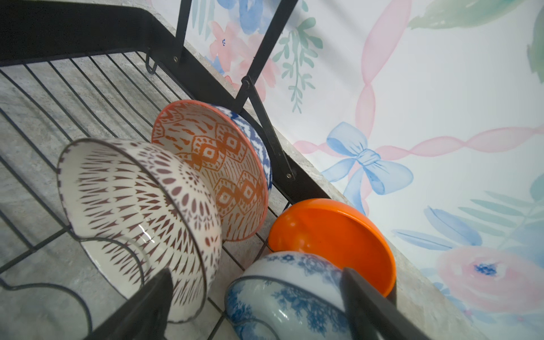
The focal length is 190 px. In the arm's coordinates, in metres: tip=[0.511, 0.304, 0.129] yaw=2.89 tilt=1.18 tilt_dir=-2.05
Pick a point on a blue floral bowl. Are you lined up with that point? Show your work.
Blue floral bowl: at (284, 299)
Spot straight below the gripper: (196, 300)
Gap right in the image ~ 0.075 m
Gap up in the image ~ 0.001 m
Image right, in the arm's axes = (cos(yaw), sin(yaw)) = (cos(2.89), sin(2.89)) = (-0.969, 0.249)
Image up, in the arm's axes = (-sin(yaw), cos(yaw)) = (-0.249, -0.969)
Move = gap right * image right + gap up * image up = 0.075 * (-0.969, 0.249) + 0.001 * (-0.249, -0.969) = (-0.073, 0.018) m
Target = tip + move = (0.511, 0.304) + (-0.073, 0.018) = (0.438, 0.322) m
Length of the move = sqrt((-0.073)**2 + 0.018**2) = 0.075 m
Lined up (within 0.02 m)? 0.075 >= 0.02, so no
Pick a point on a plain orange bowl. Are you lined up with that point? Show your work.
Plain orange bowl: at (323, 228)
Spot straight below the gripper: (196, 300)
Gap right in the image ~ 0.091 m
Gap up in the image ~ 0.050 m
Image right, in the arm's axes = (cos(yaw), sin(yaw)) = (cos(2.89), sin(2.89)) = (-0.969, 0.249)
Image up, in the arm's axes = (-sin(yaw), cos(yaw)) = (-0.249, -0.969)
Move = gap right * image right + gap up * image up = 0.091 * (-0.969, 0.249) + 0.050 * (-0.249, -0.969) = (-0.101, -0.026) m
Target = tip + move = (0.511, 0.304) + (-0.101, -0.026) = (0.410, 0.278) m
Length of the move = sqrt((-0.101)**2 + (-0.026)**2) = 0.104 m
Lined up (within 0.02 m)? 0.104 >= 0.02, so no
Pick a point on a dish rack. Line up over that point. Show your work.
Dish rack: at (82, 84)
Spot straight below the gripper: (196, 300)
Gap right in the image ~ -0.166 m
Gap up in the image ~ 0.191 m
Image right, in the arm's axes = (cos(yaw), sin(yaw)) = (cos(2.89), sin(2.89)) = (-0.969, 0.249)
Image up, in the arm's axes = (-sin(yaw), cos(yaw)) = (-0.249, -0.969)
Move = gap right * image right + gap up * image up = -0.166 * (-0.969, 0.249) + 0.191 * (-0.249, -0.969) = (0.113, -0.226) m
Target = tip + move = (0.511, 0.304) + (0.113, -0.226) = (0.624, 0.078) m
Length of the move = sqrt(0.113**2 + (-0.226)**2) = 0.253 m
Already lined up (within 0.02 m)? 0.253 >= 0.02, so no
